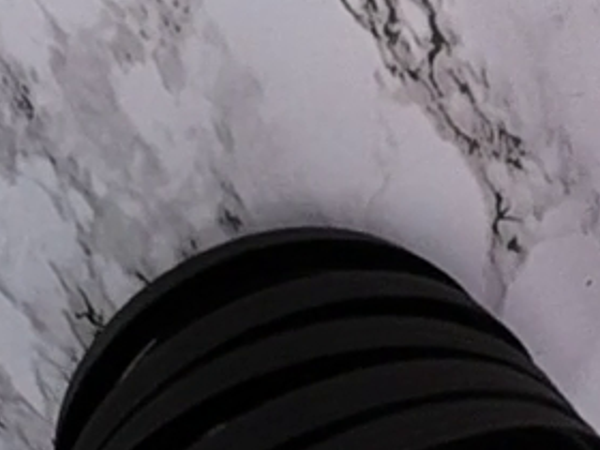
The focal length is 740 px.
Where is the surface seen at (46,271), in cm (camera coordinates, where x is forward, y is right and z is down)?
(13.4, -4.8, 0.8)

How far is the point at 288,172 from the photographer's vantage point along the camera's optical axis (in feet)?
0.46

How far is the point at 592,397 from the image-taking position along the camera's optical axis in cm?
17.6

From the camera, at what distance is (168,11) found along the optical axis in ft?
0.41

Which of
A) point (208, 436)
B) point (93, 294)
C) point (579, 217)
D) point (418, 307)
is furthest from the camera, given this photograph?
point (579, 217)

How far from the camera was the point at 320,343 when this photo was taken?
0.343 ft

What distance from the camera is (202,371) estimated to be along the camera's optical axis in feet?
0.33

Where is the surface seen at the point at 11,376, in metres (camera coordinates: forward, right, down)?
(0.139, -0.058, 0.030)

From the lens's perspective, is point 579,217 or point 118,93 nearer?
point 118,93

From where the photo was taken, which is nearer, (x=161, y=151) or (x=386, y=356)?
(x=386, y=356)

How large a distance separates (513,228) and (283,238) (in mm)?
52

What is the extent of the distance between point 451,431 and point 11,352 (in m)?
0.09

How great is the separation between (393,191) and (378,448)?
0.07 meters

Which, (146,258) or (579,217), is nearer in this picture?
(146,258)

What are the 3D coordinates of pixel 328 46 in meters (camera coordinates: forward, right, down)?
(0.134, 0.006, -0.033)

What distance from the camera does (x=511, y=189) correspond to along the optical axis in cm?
15.2

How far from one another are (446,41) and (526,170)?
32 mm

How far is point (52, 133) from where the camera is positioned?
0.415 feet

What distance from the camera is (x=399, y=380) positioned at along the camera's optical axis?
98 millimetres

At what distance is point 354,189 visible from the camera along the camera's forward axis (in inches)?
5.65

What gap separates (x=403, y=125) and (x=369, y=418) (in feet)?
0.22

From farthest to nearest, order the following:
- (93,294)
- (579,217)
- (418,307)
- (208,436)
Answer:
(579,217) → (93,294) → (418,307) → (208,436)
